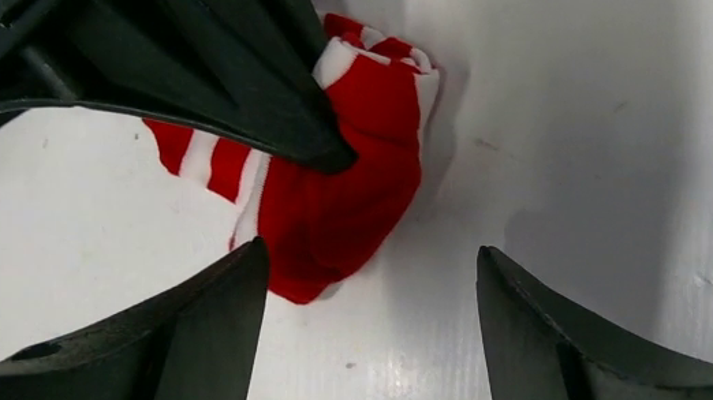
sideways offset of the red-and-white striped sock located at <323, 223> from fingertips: Left: 15 millimeters.
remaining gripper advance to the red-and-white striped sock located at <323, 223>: 11 millimeters.
